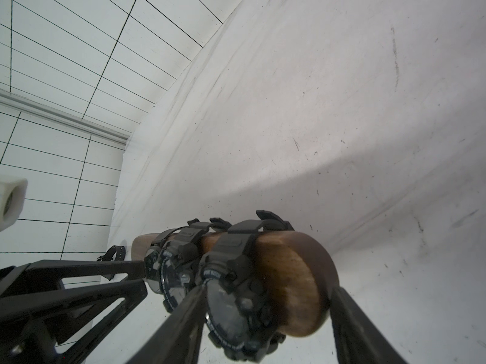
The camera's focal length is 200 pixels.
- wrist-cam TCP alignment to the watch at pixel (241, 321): Left 14 mm; down 15 mm.
